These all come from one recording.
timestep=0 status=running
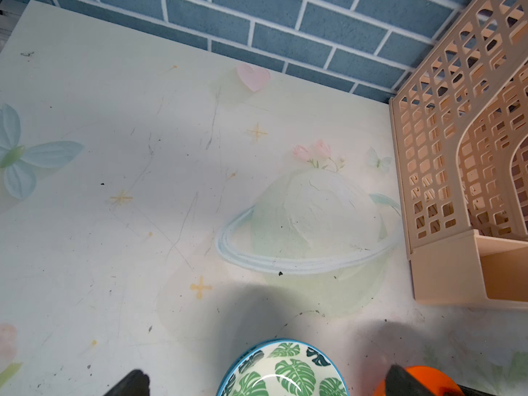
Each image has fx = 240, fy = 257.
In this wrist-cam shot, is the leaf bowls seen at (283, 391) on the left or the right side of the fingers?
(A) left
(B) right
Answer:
(B)
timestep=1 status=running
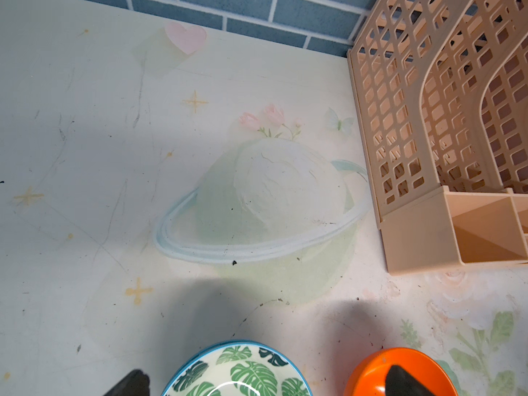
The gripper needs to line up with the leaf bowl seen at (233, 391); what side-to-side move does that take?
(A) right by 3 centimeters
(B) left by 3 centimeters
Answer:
(B)
